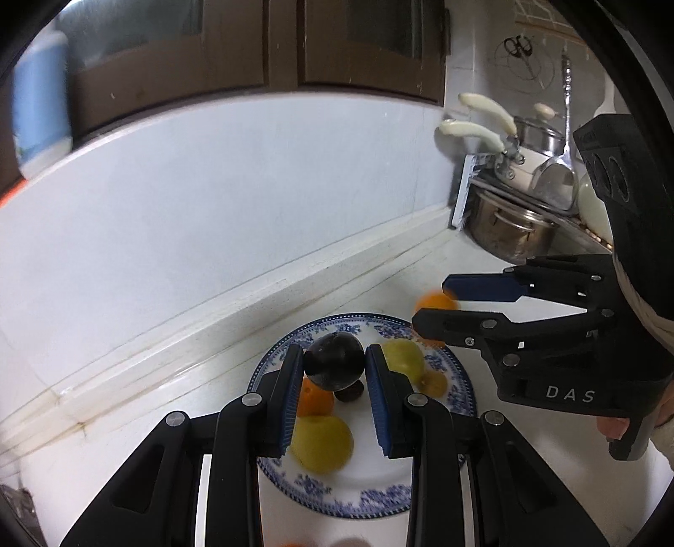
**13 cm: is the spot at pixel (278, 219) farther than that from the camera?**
yep

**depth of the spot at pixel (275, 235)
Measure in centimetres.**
26.2 cm

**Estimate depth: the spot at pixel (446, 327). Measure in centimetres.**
11.8 cm

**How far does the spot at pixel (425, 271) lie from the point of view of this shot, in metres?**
0.386 m

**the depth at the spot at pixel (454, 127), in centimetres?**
31.1 cm

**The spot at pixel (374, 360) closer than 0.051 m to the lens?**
nope

